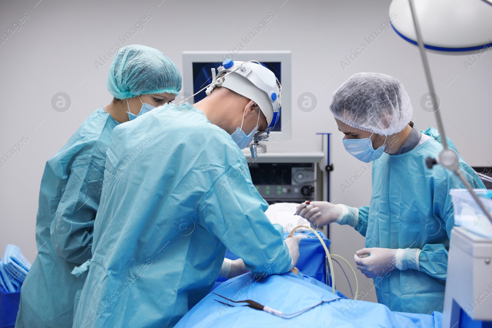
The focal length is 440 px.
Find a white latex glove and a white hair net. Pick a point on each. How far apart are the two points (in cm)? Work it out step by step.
White latex glove: pixel (321, 213), depth ≈ 172.8 cm
White hair net: pixel (373, 103), depth ≈ 142.2 cm
Offset across the image ≈ 40.3 cm
Depth offset = 172.8 - 142.2 = 30.6 cm
Distance = √(offset across the image² + depth offset²) = √(40.3² + 30.6²) = 50.6 cm
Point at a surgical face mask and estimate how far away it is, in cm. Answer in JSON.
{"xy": [241, 134], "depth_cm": 136.7}
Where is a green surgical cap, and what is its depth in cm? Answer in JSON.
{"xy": [142, 73], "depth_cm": 152.8}
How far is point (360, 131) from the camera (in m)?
1.48
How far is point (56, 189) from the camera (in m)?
1.46
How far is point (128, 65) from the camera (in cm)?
154.8
